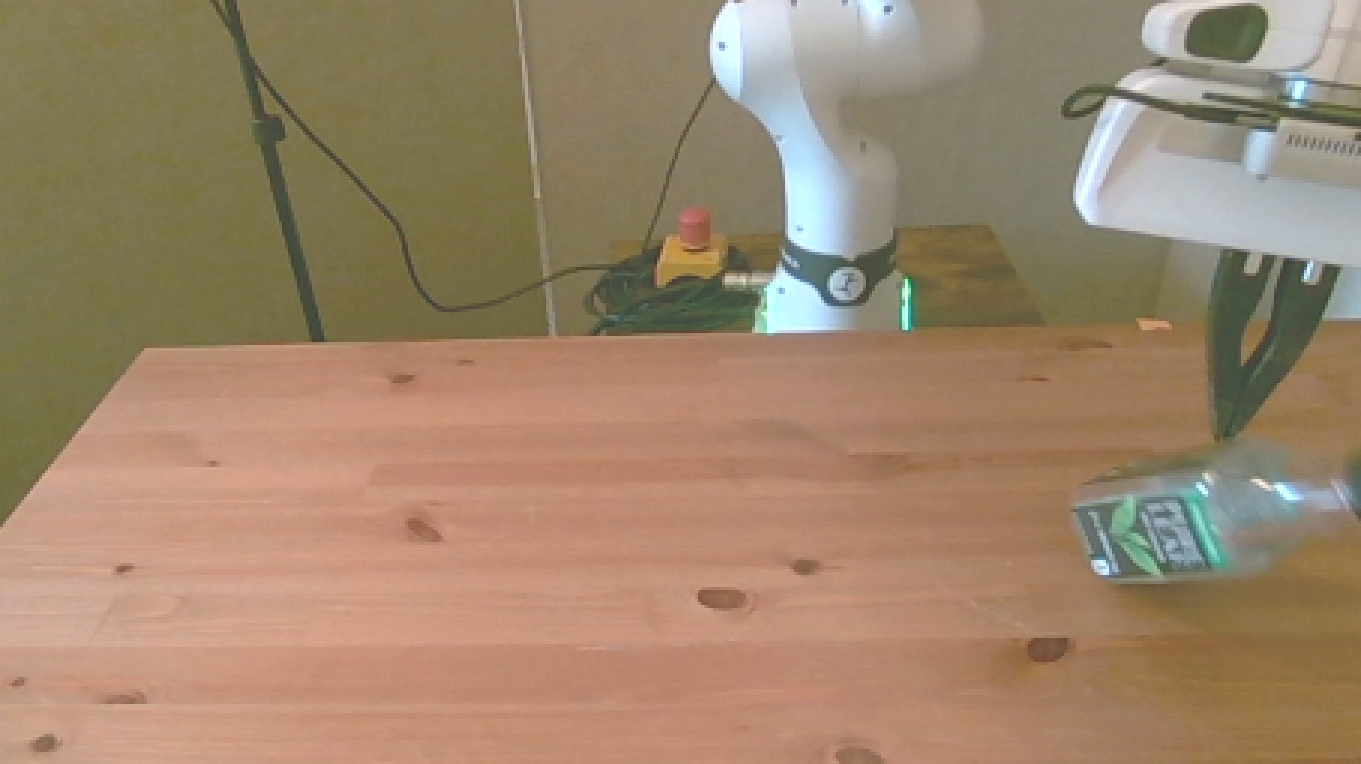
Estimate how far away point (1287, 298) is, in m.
0.558
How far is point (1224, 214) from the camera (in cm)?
54.6
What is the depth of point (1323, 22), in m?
0.491
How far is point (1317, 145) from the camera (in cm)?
52.9
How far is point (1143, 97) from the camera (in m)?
0.532
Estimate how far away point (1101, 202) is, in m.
0.558
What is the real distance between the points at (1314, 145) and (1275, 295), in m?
0.072
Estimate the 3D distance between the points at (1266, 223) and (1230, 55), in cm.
8.1
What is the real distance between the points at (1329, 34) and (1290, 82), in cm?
3.2
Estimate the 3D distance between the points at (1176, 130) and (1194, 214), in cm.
4.0
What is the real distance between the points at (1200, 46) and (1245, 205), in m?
0.078
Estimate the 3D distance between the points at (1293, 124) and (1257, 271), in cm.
6.8
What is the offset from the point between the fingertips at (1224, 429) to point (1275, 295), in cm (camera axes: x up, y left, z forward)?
6.5, -0.9, -3.3
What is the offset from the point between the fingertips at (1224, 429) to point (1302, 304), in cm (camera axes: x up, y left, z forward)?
6.0, -1.8, -4.0
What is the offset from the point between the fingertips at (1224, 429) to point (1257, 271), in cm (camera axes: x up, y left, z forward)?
7.5, 0.3, -4.0
